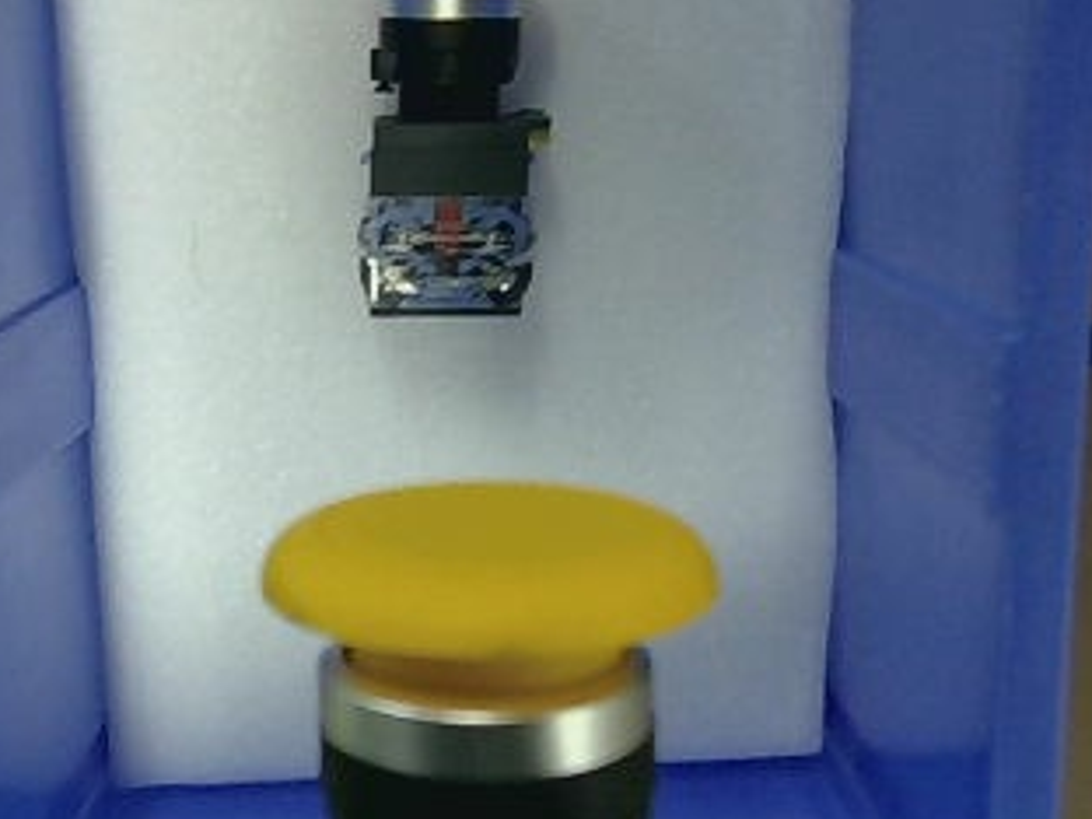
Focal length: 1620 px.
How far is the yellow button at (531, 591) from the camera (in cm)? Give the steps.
Physical span ≈ 4.0 cm
Opposite edges: (267, 591), (715, 591)
Span in the image = 715 - 267 = 448 px
Distance from the camera = focal length × physical span / span in the image = 1620 × 4.0 / 448 = 14.5 cm
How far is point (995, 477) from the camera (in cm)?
26.5
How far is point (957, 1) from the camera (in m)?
0.284
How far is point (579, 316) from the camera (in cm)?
36.7
